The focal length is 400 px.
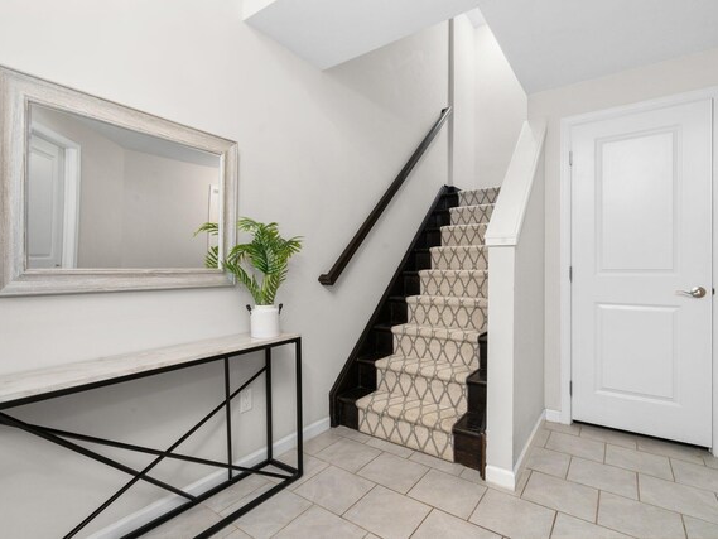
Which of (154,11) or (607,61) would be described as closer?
(154,11)

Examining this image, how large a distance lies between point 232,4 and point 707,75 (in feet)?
8.54

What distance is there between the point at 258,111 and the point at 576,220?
2.10 m

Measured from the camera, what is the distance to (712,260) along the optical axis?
2212mm

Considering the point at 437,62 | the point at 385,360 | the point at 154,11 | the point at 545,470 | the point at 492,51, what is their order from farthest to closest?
the point at 492,51
the point at 437,62
the point at 385,360
the point at 545,470
the point at 154,11

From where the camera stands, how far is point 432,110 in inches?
152

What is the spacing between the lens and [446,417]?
7.29 ft

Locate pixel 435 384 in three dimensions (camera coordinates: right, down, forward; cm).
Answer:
(47, 70, 241)

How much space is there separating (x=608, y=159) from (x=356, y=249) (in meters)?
1.71

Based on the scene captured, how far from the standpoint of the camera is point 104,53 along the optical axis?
58.0 inches

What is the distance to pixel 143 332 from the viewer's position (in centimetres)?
161

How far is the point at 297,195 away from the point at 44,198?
121cm

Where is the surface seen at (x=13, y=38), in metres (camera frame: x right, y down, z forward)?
(-1.10, -0.73, 1.27)

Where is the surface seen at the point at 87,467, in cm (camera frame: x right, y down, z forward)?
(-100, 73, 147)

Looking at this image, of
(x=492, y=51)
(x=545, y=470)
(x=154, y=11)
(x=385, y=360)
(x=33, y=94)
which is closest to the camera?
(x=33, y=94)

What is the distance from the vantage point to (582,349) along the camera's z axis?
2616 mm

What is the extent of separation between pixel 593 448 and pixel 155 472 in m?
2.30

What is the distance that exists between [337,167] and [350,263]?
643mm

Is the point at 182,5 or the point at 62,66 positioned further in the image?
the point at 182,5

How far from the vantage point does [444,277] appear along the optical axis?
3.05 meters

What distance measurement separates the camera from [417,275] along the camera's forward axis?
3.25 metres

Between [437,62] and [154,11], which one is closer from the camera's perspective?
[154,11]

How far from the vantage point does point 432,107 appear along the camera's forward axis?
386 cm
